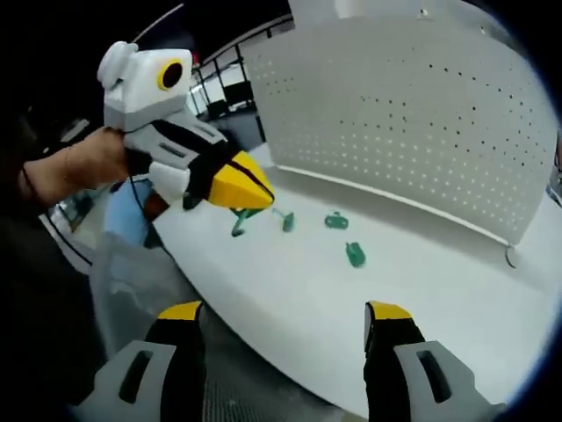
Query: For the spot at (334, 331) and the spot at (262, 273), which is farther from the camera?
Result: The spot at (262, 273)
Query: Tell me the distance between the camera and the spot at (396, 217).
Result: Around 31.7 cm
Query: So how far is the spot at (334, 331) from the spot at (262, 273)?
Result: Around 14.8 cm
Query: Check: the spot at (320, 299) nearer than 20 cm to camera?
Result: No
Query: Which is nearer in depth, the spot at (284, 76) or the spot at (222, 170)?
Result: The spot at (222, 170)
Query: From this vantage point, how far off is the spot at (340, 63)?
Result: Around 24.1 cm
